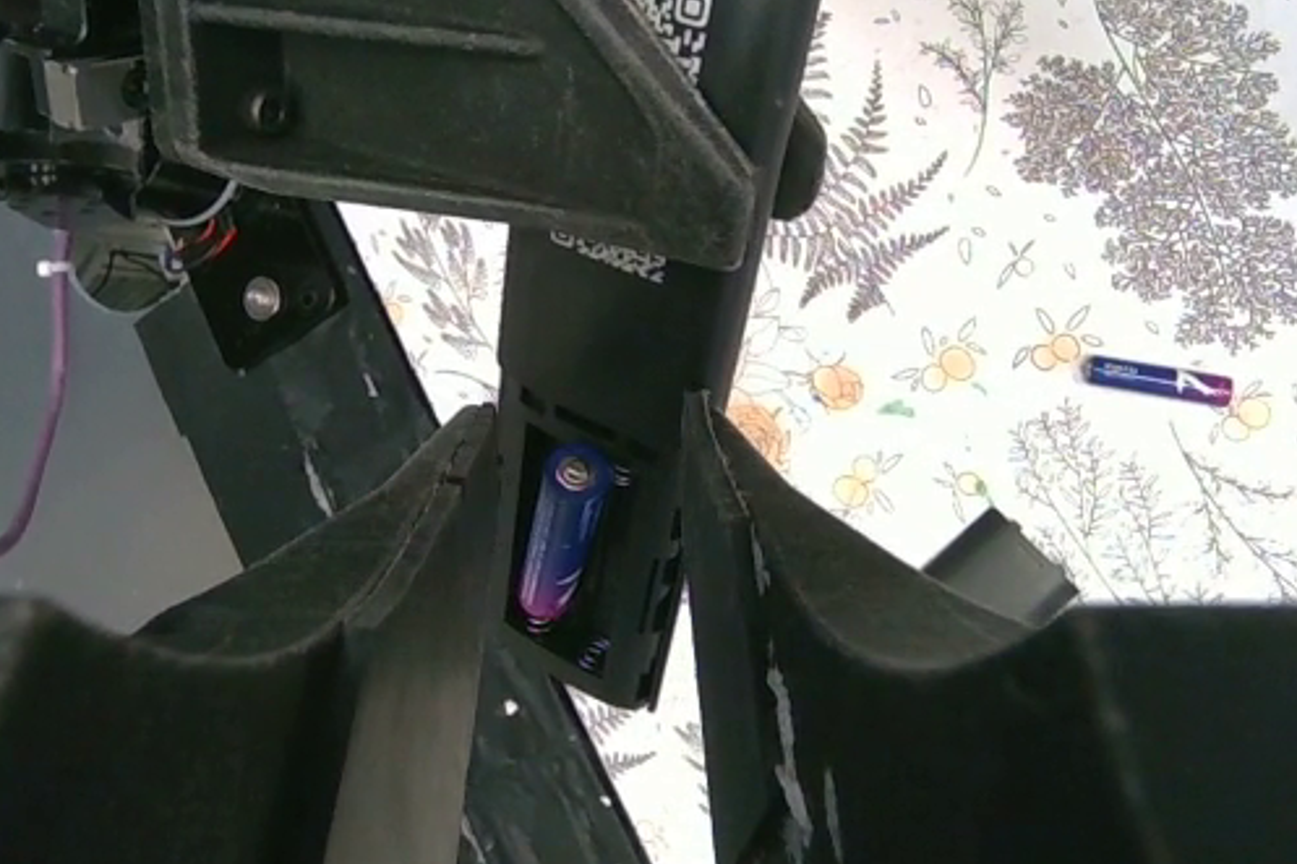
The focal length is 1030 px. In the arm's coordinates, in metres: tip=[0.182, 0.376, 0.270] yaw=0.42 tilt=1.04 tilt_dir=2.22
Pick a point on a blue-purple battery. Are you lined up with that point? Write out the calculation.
Blue-purple battery: pixel (578, 478)
Going straight down, the gripper lands at: (605, 425)
Offset right in the image ≈ -0.007 m
Offset up in the image ≈ -0.009 m
Image right, in the arm's axes = (cos(yaw), sin(yaw)) = (cos(0.42), sin(0.42)) = (0.913, 0.408)
Image up, in the arm's axes = (-sin(yaw), cos(yaw)) = (-0.408, 0.913)
Move = offset right · image right + offset up · image up = -0.007 · (0.913, 0.408) + (-0.009) · (-0.408, 0.913) = (-0.003, -0.011) m
Target = tip + move = (0.182, 0.376) + (-0.003, -0.011) = (0.179, 0.365) m
Distance to move = √((-0.003)² + (-0.011)²) = 0.011 m
Lined up (within 0.02 m)? 0.011 < 0.02, so yes
